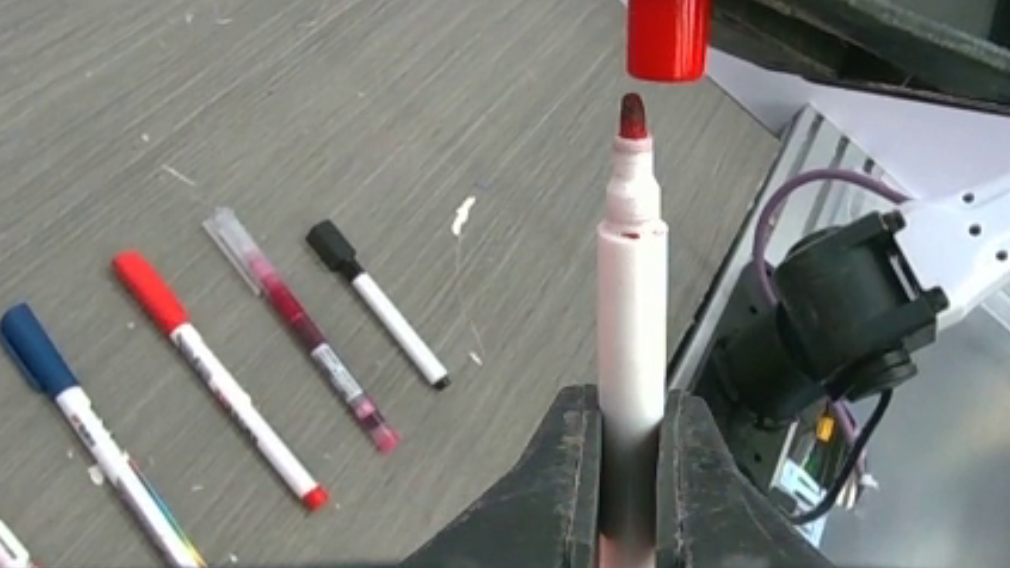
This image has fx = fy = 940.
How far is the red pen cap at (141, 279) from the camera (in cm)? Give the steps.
True size ≈ 4.1 cm
Opposite edges: (121, 254), (178, 325)
Size in pixels = √((178 − 121)² + (325 − 254)²) = 91 px
Distance = focal length × true size ÷ size in pixels = 940 × 4.1 ÷ 91 = 42.4 cm
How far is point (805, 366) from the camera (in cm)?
52.7
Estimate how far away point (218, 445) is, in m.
0.40
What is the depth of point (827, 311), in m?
0.49
